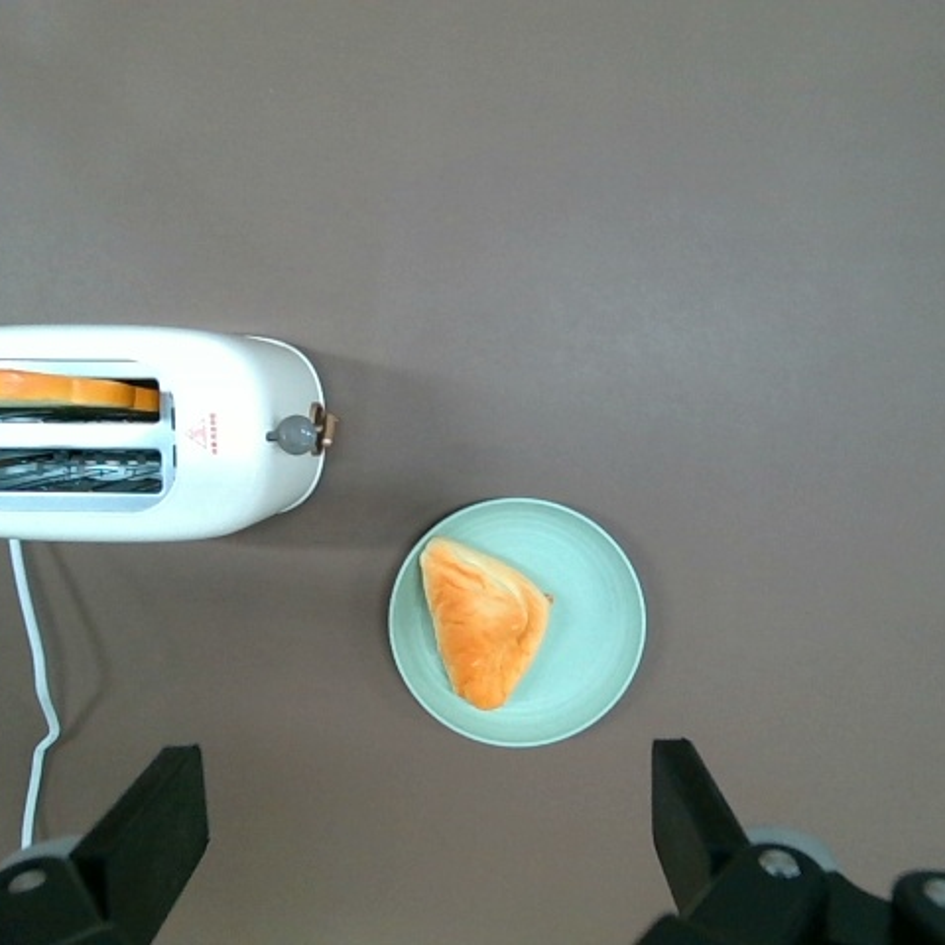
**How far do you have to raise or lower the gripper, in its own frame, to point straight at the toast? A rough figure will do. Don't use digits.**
up: seven centimetres

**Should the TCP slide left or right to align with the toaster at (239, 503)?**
left

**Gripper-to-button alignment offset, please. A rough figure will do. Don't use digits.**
left: ten centimetres, up: four centimetres

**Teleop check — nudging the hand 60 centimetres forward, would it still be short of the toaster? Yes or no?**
no

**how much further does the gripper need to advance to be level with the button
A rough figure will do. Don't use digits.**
thirty-one centimetres

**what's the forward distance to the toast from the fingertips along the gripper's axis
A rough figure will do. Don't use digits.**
twenty-three centimetres

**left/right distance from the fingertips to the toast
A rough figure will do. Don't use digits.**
left: twenty-three centimetres

